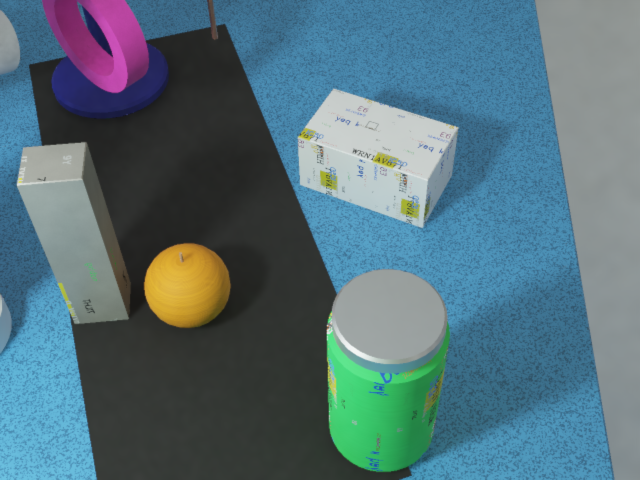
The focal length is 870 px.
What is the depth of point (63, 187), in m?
0.62
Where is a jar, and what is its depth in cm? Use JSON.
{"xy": [385, 368], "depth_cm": 54.0}
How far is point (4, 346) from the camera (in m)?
0.73
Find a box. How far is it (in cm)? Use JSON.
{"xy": [75, 230], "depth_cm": 65.2}
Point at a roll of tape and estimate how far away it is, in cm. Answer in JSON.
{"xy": [90, 52], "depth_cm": 78.0}
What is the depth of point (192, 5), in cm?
103.7
